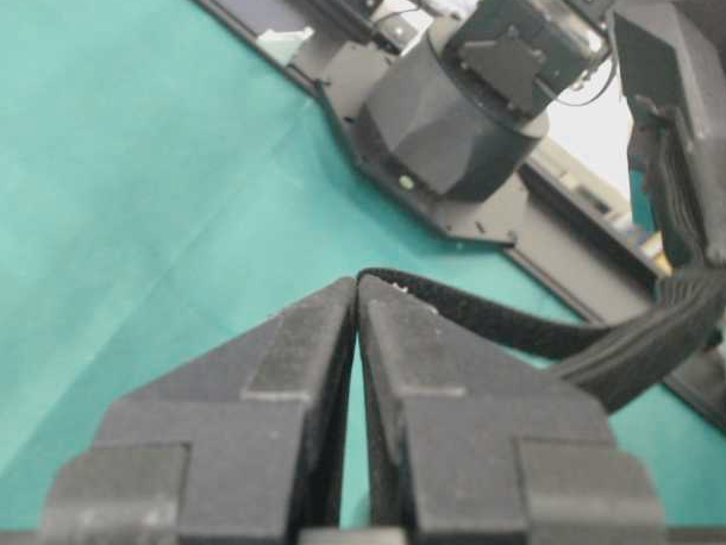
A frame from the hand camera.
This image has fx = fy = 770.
The spot at <0, 284> has a depth from the camera of 0.353m.
Measured from the camera, the farther of the spot at <280, 80> and the spot at <116, 160> is the spot at <280, 80>.
Relative to the camera, the spot at <74, 141> sits at a depth of 0.439m.
The camera sees the spot at <656, 444> at a depth of 0.080m.
Looking through the camera, the spot at <177, 193> is about 0.461m away.
The image puts the spot at <137, 177> at a depth of 0.449m.
The actual distance between the spot at <116, 160> and the spot at <656, 444> is close to 0.416m.
